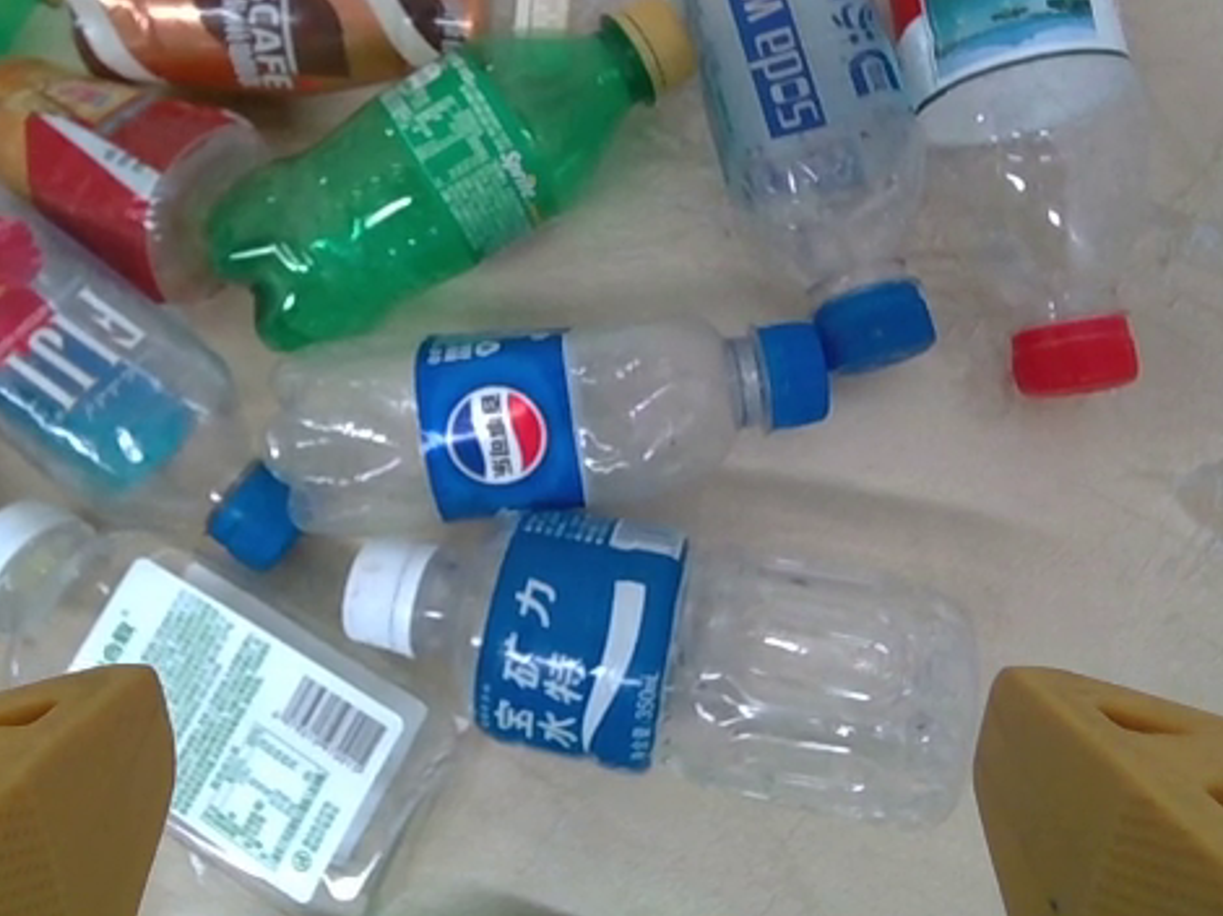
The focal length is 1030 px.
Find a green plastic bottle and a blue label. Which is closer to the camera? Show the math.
Green plastic bottle: pixel (482, 144), depth: about 29.7 cm
Blue label: pixel (581, 623), depth: about 24.9 cm
Comparison: 24.9 < 29.7
Closer: blue label
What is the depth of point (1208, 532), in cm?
29.4
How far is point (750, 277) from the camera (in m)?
0.33
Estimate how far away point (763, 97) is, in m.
0.29
